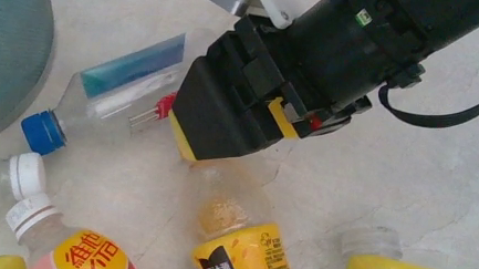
Would a person carrying the cap @ (42, 132) over to the blue-capped bottle have to move it toward the right or the left side of the photo?
A) left
B) right
-> B)
Would a 1.2 centimeters gap between the fingers be wide enough for the cap @ (42, 132)?
A) No
B) Yes
-> A)
